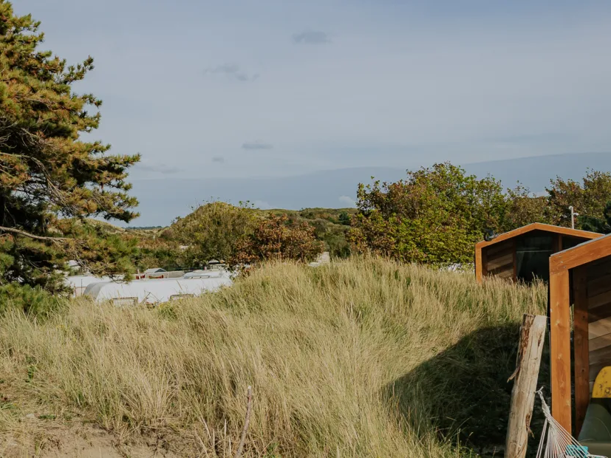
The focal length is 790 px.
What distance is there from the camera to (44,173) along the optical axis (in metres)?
16.1

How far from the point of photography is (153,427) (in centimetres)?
676

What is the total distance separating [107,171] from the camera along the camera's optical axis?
17.0 m

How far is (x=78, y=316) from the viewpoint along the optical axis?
402 inches

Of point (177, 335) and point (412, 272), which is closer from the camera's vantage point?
point (177, 335)

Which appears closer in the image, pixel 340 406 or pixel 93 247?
pixel 340 406

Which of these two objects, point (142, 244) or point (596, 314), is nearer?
point (596, 314)

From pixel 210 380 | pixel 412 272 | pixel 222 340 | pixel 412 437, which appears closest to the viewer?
pixel 412 437

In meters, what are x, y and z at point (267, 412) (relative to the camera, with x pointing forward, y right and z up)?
(6.49, -0.33, -1.51)

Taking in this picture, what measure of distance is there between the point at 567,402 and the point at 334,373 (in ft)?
6.35

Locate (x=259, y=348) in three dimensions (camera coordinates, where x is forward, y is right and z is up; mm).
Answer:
(7661, -456, -1160)

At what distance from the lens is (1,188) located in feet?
51.4

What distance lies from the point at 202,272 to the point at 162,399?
20782mm

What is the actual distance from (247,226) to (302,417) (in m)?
25.9

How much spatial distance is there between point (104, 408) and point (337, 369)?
2.18m

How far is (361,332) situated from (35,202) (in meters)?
10.4

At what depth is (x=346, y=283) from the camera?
43.8 feet

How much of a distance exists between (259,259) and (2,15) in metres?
8.99

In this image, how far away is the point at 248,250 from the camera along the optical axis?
843 inches

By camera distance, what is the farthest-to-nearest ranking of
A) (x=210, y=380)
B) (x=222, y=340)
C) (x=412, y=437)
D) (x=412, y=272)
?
(x=412, y=272)
(x=222, y=340)
(x=210, y=380)
(x=412, y=437)

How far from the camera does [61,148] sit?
50.9 ft

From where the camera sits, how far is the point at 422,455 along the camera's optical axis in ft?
19.6

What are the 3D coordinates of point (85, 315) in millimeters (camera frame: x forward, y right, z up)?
(10046, -2880, -1137)
